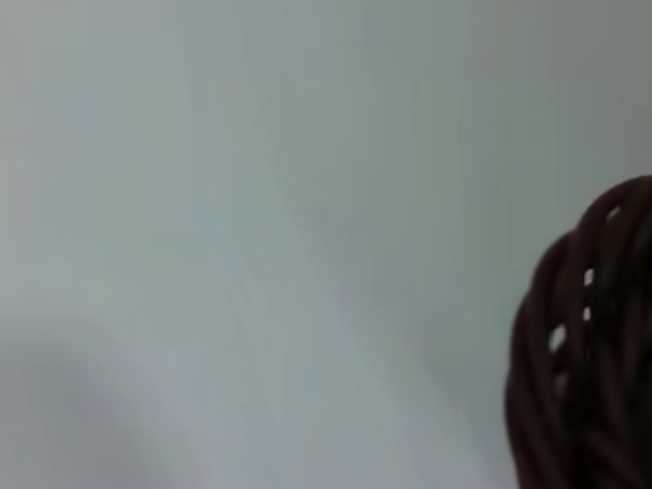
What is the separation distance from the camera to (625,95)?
0.849 feet

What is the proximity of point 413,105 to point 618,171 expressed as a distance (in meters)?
0.05

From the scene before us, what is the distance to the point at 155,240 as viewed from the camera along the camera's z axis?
0.874ft

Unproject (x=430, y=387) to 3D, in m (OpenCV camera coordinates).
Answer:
(0.023, 0.032, 0.262)

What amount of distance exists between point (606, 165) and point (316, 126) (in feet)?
0.21

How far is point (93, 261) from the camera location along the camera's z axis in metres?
0.27

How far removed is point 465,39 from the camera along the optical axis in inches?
10.32

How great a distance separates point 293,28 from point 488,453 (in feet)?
0.34

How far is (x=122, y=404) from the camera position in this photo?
267 millimetres

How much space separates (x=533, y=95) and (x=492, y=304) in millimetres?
48

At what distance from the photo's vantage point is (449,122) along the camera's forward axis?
0.855ft

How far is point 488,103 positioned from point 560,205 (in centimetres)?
2.8

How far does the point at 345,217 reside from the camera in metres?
0.26

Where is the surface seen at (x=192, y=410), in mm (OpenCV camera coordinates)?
(-30, 37, 265)

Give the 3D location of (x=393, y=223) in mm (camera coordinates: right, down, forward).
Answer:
(15, -5, 261)

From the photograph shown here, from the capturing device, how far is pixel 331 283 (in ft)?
0.86

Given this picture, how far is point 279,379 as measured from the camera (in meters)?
0.26

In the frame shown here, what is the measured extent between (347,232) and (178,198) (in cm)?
3.9
